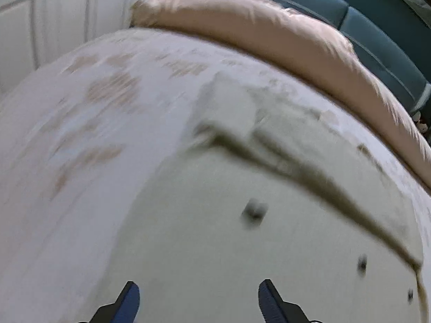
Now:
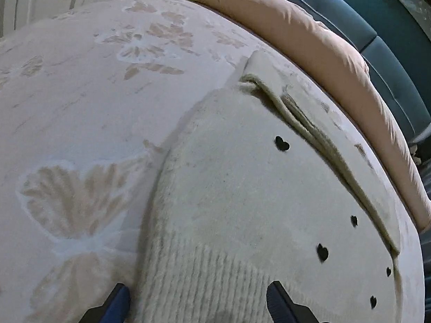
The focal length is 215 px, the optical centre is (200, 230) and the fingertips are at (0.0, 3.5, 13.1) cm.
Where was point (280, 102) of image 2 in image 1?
[249, 147]
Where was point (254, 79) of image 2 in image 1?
[210, 126]
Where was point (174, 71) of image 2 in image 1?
[110, 155]
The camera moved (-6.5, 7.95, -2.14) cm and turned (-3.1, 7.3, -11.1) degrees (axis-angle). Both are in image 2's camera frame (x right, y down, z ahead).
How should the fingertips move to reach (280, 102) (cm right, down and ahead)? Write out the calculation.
Same point in image 1: (249, 147)
Lens distortion: too large to triangulate
Estimated depth ≈ 23.8 cm
Right of the camera ≈ 10.8 cm
Down from the camera ≈ -17.1 cm
Offset = (right, down, depth) − fingertips = (10.8, -17.1, 23.8) − (0.0, 3.5, 13.1) = (10.8, -20.6, 10.7) cm
Between the fingers? no
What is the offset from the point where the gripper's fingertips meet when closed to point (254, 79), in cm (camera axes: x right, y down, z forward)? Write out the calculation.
Same point in image 1: (210, 126)
Lens distortion: too large to triangulate
Estimated depth ≈ 22.7 cm
Right of the camera ≈ 7.1 cm
Down from the camera ≈ -19.9 cm
Offset = (right, down, depth) − fingertips = (7.1, -19.9, 22.7) − (0.0, 3.5, 13.1) = (7.1, -23.4, 9.6) cm
Between the fingers? no
